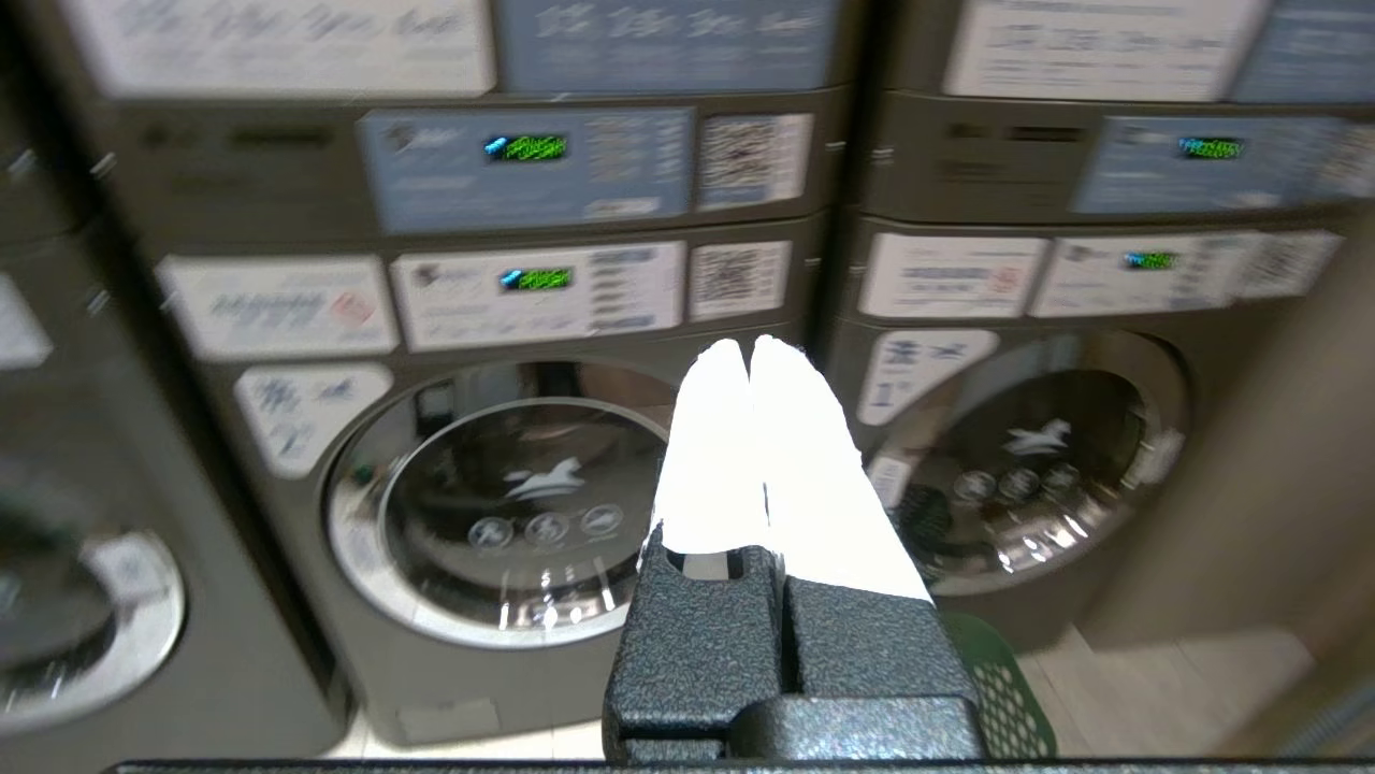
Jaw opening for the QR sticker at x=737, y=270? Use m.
Roughly 0.112 m.

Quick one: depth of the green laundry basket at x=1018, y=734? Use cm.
Roughly 115.0 cm.

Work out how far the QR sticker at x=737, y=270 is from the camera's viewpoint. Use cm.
Roughly 77.3 cm.

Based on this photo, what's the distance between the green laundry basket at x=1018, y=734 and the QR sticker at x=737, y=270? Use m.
Roughly 0.940 m.

